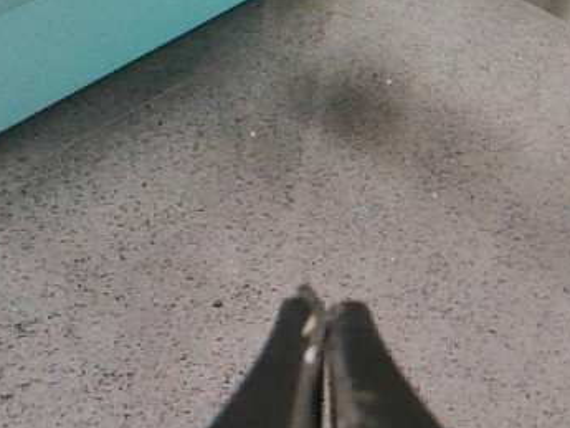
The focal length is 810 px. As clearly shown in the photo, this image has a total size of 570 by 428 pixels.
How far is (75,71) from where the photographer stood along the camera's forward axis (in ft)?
1.601

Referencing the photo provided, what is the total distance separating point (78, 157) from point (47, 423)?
16.2 centimetres

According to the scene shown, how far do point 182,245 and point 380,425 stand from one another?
36.6 centimetres

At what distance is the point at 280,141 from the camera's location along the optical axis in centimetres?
50.6

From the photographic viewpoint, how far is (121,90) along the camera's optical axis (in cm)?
51.7

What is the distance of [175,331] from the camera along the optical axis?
0.406 metres

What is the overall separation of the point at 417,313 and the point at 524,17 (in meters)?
0.329

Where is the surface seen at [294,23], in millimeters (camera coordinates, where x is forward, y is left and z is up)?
(595, -7, 142)

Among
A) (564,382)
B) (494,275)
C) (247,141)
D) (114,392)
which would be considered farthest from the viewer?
(247,141)

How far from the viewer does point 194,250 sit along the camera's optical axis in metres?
0.439

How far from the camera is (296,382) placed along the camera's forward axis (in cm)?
9.0

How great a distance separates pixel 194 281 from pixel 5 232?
100mm

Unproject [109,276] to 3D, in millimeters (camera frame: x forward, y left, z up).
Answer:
(422, 88, -31)

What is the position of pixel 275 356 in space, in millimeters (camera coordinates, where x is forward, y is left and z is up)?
(96, 1, -16)

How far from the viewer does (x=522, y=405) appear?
402 mm

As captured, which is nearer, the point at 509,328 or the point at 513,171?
the point at 509,328

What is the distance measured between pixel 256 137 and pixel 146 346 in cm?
16.1

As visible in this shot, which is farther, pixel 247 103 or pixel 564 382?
pixel 247 103

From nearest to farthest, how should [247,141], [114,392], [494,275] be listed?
1. [114,392]
2. [494,275]
3. [247,141]

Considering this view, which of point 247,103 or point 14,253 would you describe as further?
point 247,103

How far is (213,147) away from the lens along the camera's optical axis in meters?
0.495

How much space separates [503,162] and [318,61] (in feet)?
0.486

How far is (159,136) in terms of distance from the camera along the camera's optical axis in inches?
19.47
